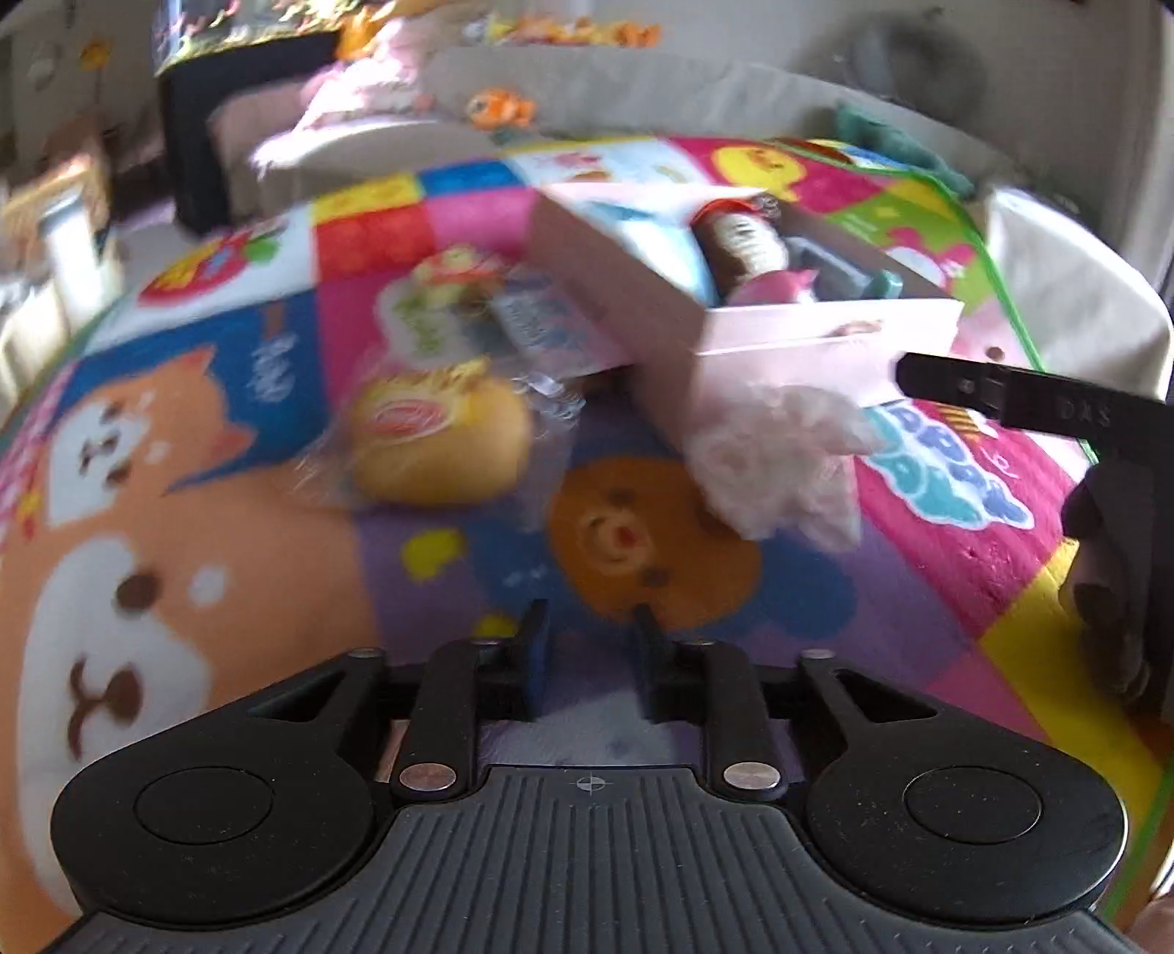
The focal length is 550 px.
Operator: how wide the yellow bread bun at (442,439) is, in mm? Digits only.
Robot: 66
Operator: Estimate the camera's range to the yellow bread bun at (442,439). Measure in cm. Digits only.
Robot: 18.0
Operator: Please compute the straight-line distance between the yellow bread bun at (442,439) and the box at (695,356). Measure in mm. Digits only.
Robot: 99
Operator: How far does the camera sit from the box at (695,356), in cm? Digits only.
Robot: 20.4
